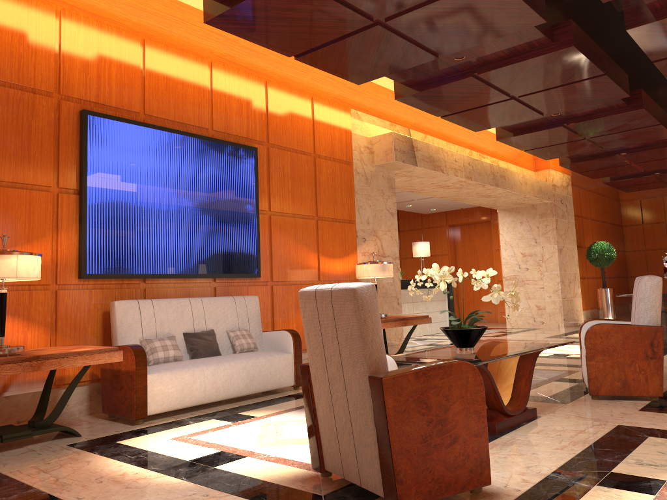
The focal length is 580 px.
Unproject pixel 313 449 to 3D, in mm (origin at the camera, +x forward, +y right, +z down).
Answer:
(2895, -100, 1117)

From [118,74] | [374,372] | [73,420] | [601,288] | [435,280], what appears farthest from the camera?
[601,288]

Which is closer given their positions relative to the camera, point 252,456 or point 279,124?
point 252,456

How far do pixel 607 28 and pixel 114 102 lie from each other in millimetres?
6084

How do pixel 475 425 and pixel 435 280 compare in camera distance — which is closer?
pixel 475 425

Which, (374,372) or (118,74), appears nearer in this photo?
(374,372)

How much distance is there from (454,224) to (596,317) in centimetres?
443

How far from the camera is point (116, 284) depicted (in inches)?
201

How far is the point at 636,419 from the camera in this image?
152 inches

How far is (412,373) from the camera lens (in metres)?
2.42

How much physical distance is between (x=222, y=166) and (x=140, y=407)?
265cm

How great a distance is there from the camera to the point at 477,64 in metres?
6.39

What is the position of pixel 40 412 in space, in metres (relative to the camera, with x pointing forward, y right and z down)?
(4.07, -2.07, 1.31)

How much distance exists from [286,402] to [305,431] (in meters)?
1.16

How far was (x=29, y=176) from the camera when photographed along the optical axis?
4611 mm

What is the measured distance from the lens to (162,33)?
5755mm

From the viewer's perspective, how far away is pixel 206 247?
579cm

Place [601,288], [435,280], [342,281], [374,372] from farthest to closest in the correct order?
[601,288], [342,281], [435,280], [374,372]

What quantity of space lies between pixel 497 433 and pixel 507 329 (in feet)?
31.3

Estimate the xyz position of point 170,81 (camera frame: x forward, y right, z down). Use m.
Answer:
(5.73, -1.62, -1.45)

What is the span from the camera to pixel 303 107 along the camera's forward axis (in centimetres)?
721

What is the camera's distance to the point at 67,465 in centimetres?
332

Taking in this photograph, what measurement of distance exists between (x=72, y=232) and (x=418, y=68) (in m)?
3.96
